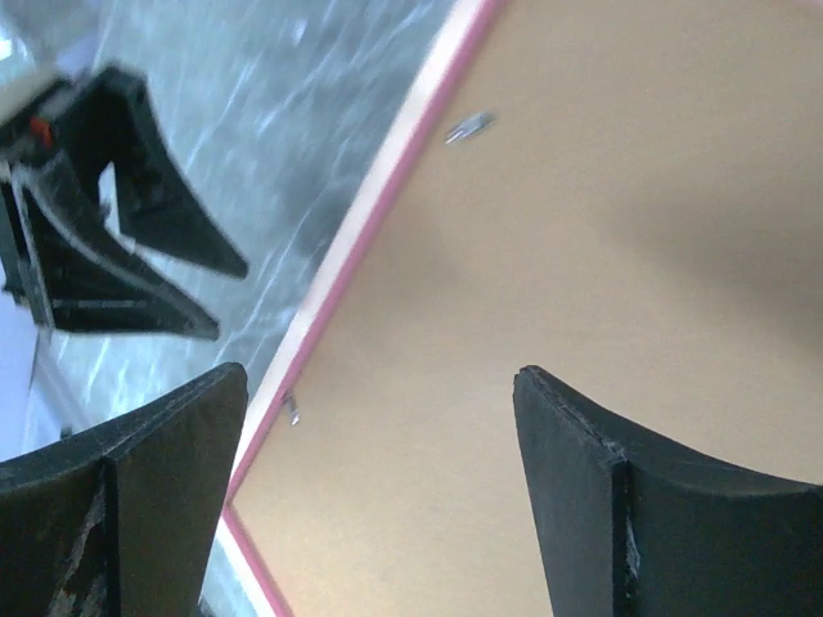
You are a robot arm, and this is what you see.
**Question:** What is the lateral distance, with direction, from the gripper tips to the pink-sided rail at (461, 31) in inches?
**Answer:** right: 1.3

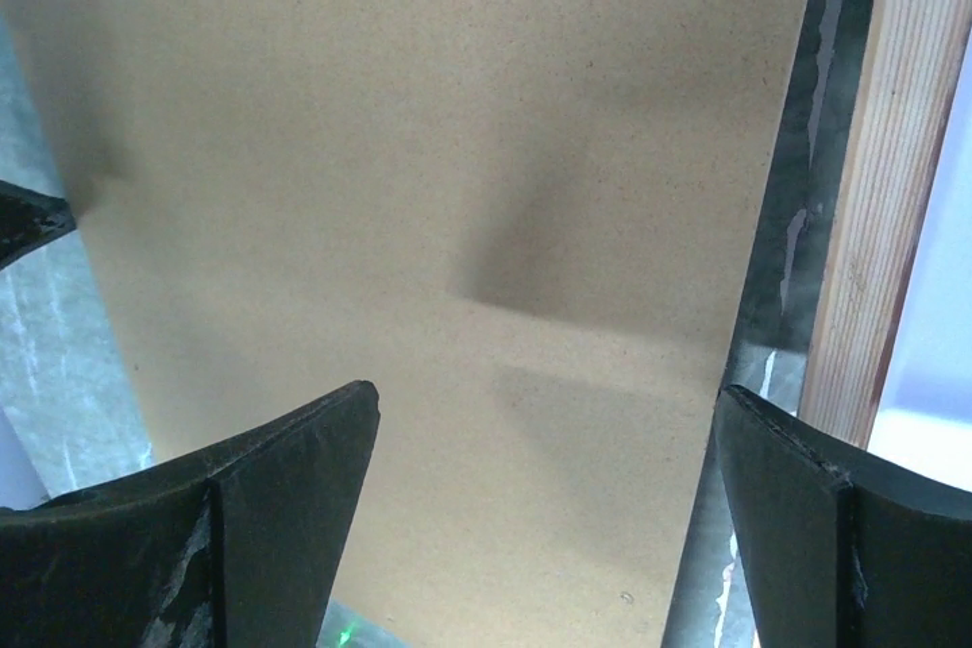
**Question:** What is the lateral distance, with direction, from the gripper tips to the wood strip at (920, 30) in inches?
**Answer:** right: 3.0

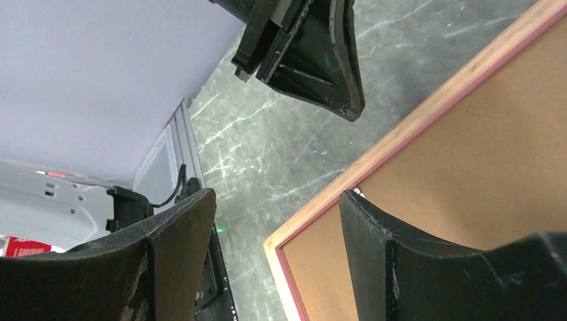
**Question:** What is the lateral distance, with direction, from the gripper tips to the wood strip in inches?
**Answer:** right: 5.2

